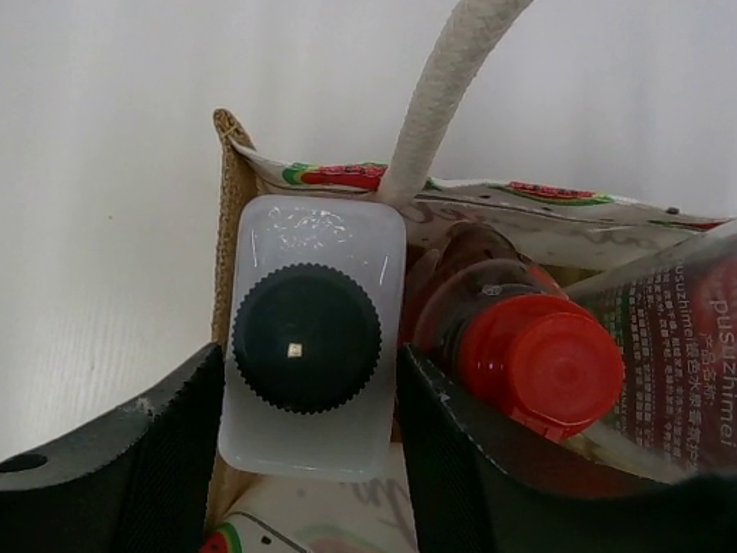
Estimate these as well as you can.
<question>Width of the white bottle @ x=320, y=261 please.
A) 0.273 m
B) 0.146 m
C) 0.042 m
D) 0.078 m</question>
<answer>C</answer>
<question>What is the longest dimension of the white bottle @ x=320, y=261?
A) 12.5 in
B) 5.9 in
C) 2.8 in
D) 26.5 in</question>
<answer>C</answer>
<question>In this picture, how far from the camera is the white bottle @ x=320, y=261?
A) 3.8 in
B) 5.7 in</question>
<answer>B</answer>
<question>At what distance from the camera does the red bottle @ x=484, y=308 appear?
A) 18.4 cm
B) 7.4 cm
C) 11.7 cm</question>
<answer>C</answer>
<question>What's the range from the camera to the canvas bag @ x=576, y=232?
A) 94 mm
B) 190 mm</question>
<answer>B</answer>
